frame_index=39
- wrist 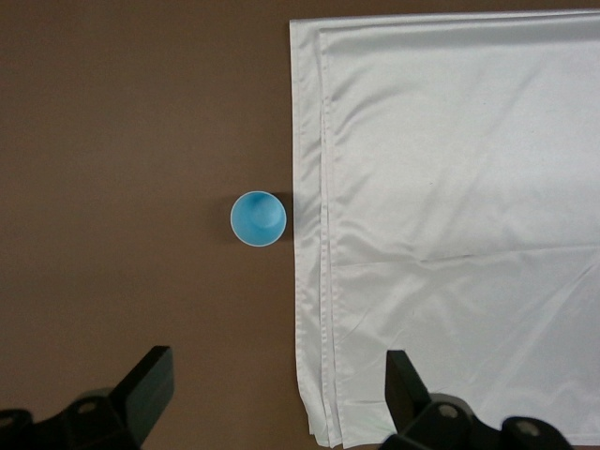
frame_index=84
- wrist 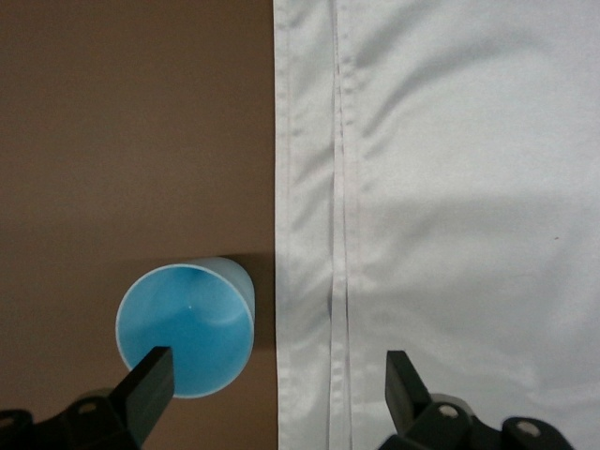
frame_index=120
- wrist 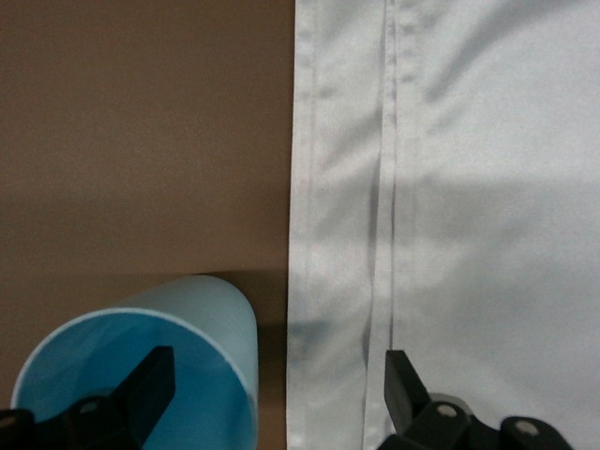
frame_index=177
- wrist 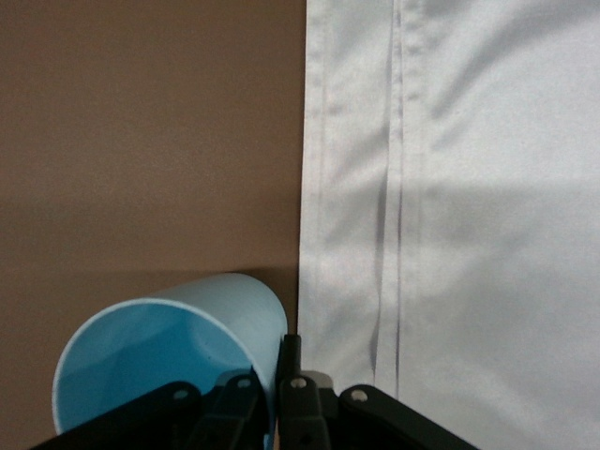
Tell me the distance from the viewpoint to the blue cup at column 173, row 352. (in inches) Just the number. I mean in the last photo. 7.6
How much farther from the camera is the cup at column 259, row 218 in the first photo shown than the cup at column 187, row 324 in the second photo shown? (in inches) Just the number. 12.2
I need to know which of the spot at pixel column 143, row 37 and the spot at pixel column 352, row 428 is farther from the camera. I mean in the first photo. spot at pixel column 352, row 428
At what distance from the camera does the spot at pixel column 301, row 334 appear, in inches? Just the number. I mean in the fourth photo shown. 7.9
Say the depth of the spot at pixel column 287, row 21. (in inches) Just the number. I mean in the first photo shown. 21.0
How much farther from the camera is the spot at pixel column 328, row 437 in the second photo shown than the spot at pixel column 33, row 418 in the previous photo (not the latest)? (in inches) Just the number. 7.5
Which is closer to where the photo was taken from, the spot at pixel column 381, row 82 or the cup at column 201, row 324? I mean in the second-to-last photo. cup at column 201, row 324
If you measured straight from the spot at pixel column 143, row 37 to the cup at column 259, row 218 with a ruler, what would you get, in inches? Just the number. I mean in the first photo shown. 12.6
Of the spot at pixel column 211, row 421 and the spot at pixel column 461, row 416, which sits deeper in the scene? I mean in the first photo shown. spot at pixel column 211, row 421
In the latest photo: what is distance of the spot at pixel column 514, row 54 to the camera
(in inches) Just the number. 7.3
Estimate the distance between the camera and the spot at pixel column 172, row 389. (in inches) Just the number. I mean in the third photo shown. 5.9
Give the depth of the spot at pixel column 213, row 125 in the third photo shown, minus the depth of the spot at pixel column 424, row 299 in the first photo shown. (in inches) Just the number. -16.3
